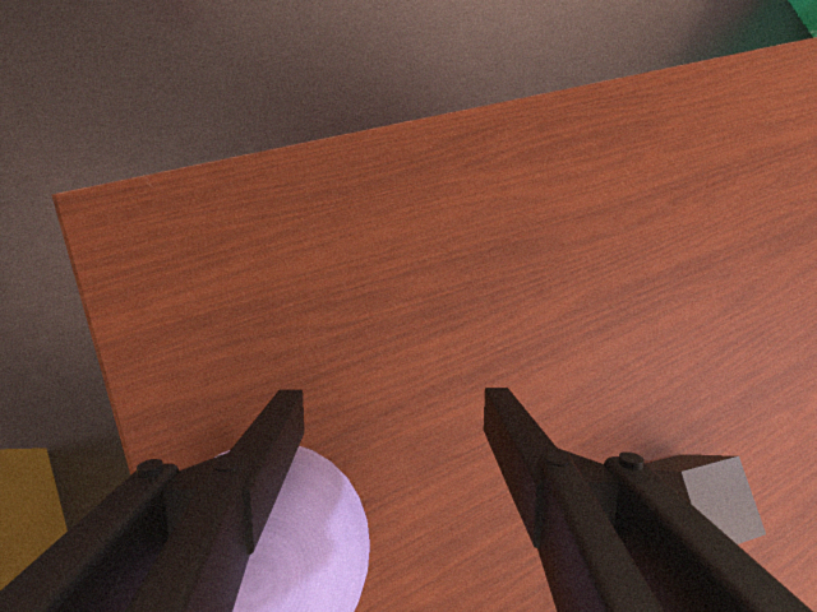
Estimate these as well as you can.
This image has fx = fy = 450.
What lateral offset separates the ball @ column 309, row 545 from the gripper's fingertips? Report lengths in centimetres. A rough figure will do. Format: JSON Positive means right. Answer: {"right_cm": -2}
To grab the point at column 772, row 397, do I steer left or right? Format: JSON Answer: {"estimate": "right"}
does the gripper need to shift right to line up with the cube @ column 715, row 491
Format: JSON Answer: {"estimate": true}
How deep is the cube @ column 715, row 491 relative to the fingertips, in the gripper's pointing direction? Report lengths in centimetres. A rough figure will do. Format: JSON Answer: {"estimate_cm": 4}
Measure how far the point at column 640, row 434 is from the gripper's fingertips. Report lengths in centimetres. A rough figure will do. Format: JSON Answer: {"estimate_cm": 15}
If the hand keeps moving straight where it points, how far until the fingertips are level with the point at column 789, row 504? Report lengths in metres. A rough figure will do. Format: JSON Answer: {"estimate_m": 0.07}
